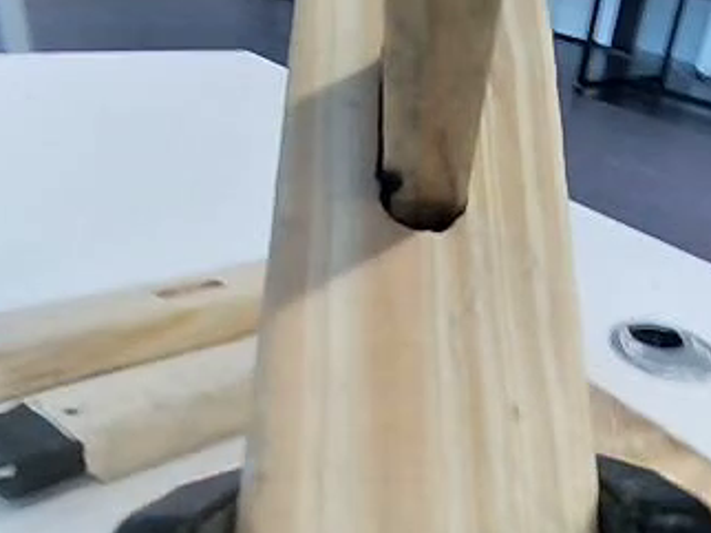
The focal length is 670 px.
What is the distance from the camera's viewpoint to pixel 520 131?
101 millimetres

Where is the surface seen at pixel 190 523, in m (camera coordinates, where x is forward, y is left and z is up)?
(0.069, 0.017, -0.027)

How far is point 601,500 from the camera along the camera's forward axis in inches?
2.83

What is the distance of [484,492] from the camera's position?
0.234 ft

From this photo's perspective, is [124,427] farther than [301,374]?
Yes

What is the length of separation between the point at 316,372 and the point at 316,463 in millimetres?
11

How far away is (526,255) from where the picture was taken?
0.089m

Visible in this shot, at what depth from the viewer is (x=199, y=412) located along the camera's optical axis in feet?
0.814

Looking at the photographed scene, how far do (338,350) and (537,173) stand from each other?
40 millimetres

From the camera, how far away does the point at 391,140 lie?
8.2 cm

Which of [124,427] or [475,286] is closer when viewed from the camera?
[475,286]

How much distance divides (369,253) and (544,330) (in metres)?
0.024

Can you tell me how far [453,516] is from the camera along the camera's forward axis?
0.229ft

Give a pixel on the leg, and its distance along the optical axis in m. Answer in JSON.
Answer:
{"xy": [453, 27], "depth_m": 0.066}

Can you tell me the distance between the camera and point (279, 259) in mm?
91

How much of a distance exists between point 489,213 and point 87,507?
17.9 centimetres

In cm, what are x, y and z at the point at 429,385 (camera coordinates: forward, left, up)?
(7.8, -0.9, -1.4)
